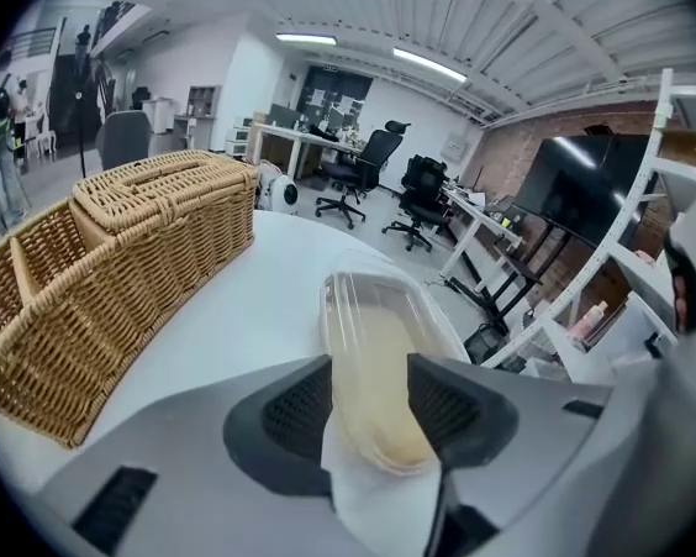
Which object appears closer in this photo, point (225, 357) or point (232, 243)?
point (225, 357)

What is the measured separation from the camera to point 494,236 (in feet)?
6.52

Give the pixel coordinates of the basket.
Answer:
[104,261]

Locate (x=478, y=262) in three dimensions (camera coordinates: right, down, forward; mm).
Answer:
(1760, -200, 2173)

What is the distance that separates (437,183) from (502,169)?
1.29 meters

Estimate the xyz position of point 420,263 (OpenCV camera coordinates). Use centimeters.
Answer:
(77.0, -15.4, 188.9)

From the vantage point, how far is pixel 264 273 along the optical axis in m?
0.23

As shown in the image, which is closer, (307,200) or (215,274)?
(215,274)

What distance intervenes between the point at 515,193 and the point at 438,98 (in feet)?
10.07

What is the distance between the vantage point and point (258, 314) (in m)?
0.18

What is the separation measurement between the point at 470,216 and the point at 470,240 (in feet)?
1.94

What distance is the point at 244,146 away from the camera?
2959mm

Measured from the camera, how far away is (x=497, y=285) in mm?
1687

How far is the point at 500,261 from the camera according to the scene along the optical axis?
1565mm

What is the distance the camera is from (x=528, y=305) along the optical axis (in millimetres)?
1193

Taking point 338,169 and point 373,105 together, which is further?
point 373,105

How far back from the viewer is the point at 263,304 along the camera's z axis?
0.20m

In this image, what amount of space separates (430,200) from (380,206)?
3.370ft
